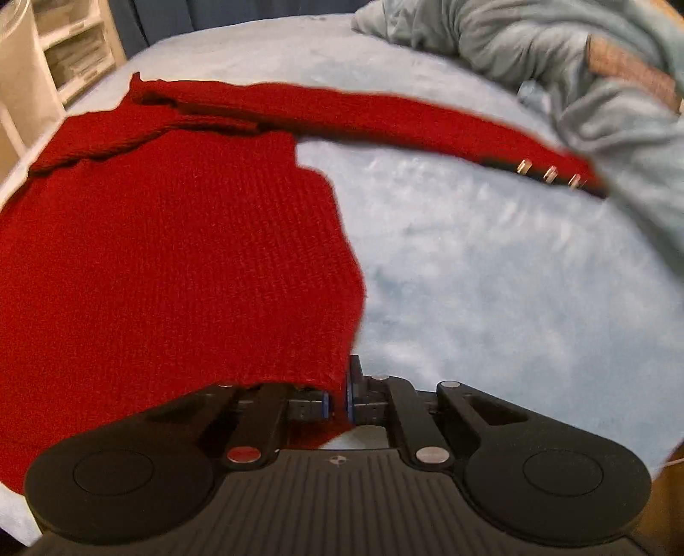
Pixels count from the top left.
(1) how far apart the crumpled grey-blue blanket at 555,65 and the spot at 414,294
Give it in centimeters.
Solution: ~45.8 centimeters.
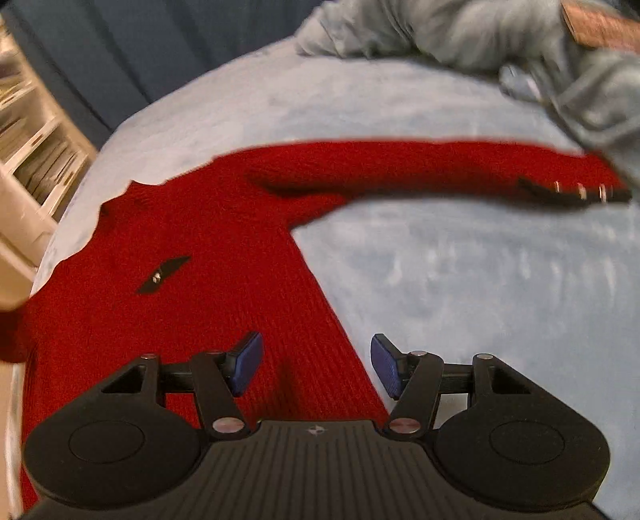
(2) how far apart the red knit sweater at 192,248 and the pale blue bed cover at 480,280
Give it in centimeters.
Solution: ~26.3 centimeters.
